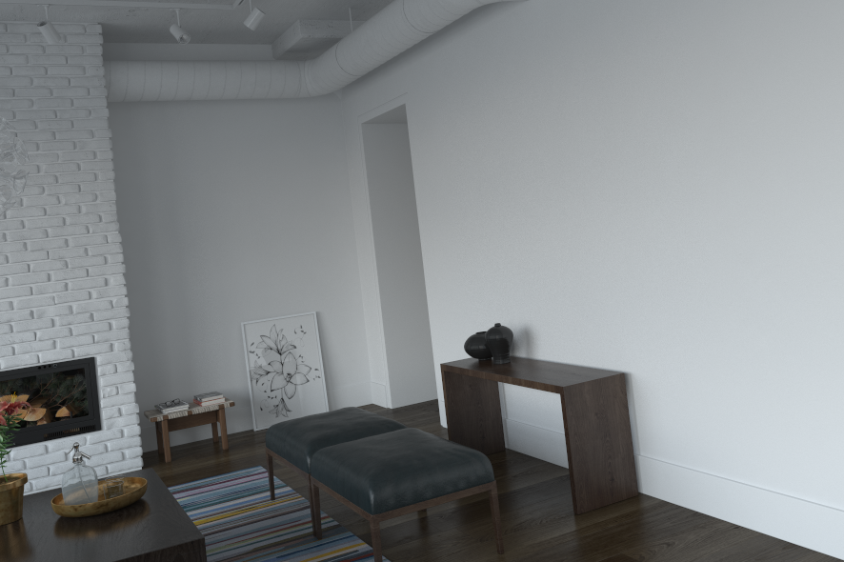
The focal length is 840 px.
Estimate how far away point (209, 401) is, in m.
6.490
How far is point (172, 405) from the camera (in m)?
6.349
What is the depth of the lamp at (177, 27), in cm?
571.6
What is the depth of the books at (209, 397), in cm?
651.3
